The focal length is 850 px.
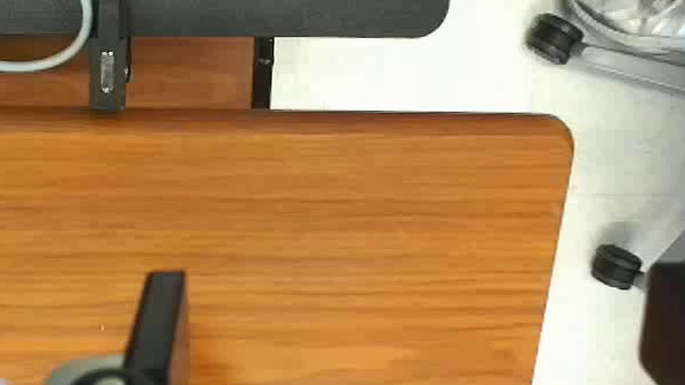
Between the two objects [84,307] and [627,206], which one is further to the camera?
[627,206]

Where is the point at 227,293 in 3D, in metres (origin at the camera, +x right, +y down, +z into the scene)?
(-0.059, 0.052, 0.428)

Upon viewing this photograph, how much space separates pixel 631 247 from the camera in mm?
1386

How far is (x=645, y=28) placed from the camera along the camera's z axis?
1.18 meters

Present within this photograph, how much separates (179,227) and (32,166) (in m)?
0.07

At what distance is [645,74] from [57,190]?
1.02 m

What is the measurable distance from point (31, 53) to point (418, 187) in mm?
213

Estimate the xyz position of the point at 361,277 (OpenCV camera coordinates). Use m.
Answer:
(0.009, 0.044, 0.441)

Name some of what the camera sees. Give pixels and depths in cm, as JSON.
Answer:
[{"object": "table", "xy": [341, 226], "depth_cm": 43.0}]

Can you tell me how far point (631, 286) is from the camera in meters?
1.41

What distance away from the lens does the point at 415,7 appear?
430 millimetres

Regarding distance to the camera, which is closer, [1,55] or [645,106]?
[1,55]

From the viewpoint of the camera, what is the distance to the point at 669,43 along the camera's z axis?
119.6 centimetres

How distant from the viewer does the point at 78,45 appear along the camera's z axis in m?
0.40

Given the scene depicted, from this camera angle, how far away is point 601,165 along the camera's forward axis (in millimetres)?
1333

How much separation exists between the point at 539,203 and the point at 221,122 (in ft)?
0.56

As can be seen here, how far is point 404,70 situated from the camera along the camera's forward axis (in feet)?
4.02

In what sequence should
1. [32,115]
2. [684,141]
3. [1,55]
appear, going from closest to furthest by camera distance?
[32,115] → [1,55] → [684,141]
